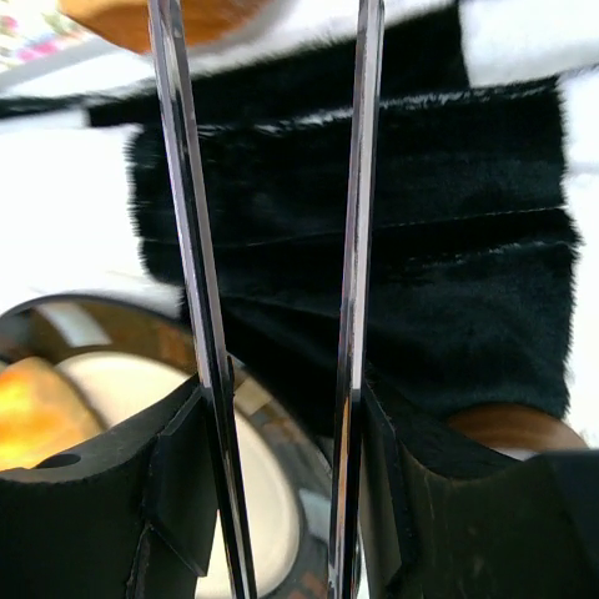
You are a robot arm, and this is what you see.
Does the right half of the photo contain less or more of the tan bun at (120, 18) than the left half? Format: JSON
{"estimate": "less"}
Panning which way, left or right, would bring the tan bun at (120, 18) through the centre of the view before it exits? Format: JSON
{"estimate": "left"}
